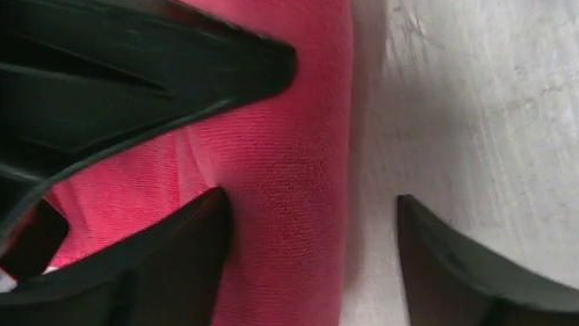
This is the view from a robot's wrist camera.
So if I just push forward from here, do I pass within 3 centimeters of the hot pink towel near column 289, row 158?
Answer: Yep.
